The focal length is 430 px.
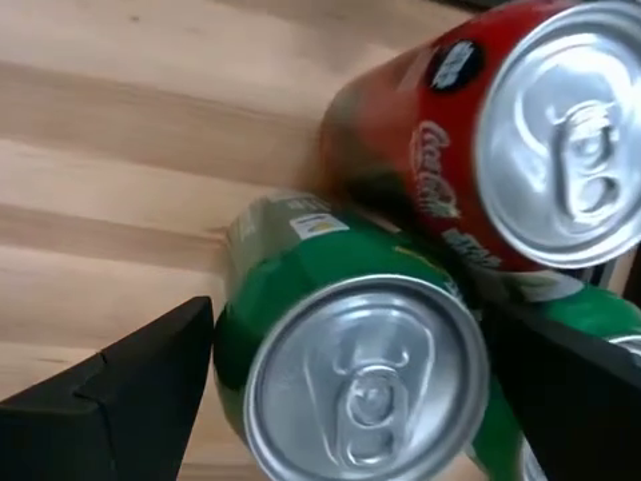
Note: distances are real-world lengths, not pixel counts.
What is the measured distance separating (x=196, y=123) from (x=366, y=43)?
83 millimetres

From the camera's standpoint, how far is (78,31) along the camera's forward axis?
0.547 ft

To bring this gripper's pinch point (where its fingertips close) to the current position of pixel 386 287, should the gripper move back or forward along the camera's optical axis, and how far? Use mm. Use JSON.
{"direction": "back", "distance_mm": 20}

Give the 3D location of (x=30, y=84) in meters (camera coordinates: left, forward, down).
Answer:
(0.114, 0.167, -0.061)

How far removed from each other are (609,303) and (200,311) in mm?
106

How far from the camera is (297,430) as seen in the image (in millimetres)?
90

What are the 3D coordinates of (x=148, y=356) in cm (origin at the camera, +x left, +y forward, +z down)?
(2.9, 7.2, 1.9)

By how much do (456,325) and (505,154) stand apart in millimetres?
37

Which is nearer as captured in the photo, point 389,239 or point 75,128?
point 389,239

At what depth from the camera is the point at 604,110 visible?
0.090m

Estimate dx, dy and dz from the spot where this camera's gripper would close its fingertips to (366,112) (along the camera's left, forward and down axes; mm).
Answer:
(-5, 27, -59)

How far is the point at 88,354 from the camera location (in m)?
0.196

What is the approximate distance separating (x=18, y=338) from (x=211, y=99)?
134mm

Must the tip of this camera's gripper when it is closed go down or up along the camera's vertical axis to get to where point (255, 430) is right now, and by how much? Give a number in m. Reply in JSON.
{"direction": "down", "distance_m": 0.020}

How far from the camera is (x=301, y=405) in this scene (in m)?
0.089

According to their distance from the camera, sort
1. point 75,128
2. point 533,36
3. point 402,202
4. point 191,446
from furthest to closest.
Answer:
point 191,446 → point 75,128 → point 402,202 → point 533,36

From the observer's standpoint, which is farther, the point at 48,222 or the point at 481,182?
the point at 48,222

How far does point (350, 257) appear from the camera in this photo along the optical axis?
91 mm

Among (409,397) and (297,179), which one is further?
(297,179)

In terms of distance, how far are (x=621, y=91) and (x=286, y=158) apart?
0.131 m

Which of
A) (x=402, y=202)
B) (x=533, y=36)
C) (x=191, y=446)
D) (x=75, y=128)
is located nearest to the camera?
(x=533, y=36)

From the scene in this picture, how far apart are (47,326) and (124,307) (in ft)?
0.109

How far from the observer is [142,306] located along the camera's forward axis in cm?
19.6

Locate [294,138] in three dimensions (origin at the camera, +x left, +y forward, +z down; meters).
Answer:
(0.012, 0.194, -0.046)

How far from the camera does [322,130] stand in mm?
195

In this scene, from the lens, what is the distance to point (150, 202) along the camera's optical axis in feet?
0.612

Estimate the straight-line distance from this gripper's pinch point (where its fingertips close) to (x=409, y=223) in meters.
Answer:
0.029
